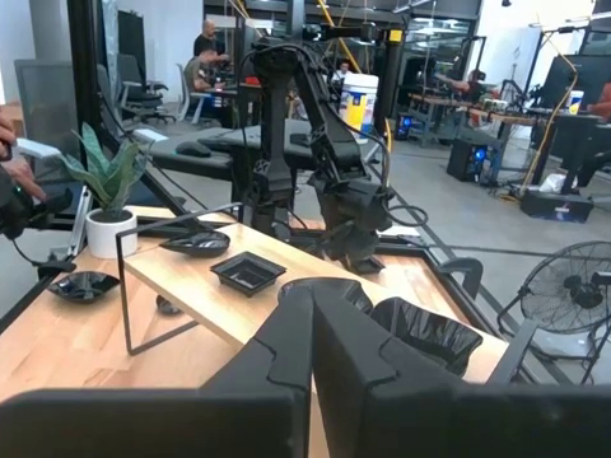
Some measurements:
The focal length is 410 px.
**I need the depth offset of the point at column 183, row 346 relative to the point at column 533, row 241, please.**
Around -2826 millimetres.

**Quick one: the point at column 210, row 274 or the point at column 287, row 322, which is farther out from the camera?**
The point at column 210, row 274.

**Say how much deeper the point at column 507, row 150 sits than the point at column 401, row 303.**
Around 4491 millimetres.

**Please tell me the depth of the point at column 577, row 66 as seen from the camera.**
Around 3777 millimetres.

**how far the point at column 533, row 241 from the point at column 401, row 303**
Around 3452 millimetres.

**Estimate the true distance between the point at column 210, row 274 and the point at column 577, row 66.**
Around 4382 millimetres.

